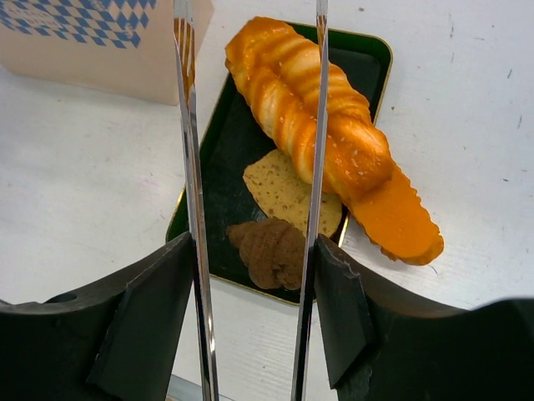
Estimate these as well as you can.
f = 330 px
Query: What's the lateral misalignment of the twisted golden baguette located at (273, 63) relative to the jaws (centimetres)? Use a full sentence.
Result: The left/right gap between the gripper fingers and the twisted golden baguette located at (273, 63) measures 1.1 cm right.
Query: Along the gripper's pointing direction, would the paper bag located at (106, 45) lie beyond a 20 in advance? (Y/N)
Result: N
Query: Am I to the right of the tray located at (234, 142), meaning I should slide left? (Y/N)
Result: Y
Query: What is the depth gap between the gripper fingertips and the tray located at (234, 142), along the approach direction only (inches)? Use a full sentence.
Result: Ignoring sideways offset, the tray located at (234, 142) is ahead of the fingertips along the approach axis by 8.7 in.
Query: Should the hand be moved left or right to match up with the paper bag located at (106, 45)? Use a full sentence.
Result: To grasp the paper bag located at (106, 45), the jaws have to slide left.
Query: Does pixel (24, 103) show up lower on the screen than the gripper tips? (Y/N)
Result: N.
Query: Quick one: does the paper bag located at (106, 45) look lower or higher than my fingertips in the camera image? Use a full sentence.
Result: In the camera image, the paper bag located at (106, 45) appears higher than the fingertips.
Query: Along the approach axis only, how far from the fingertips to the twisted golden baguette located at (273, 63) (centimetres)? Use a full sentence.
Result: The along-axis distance from the fingertips to the twisted golden baguette located at (273, 63) works out to 24.1 cm.
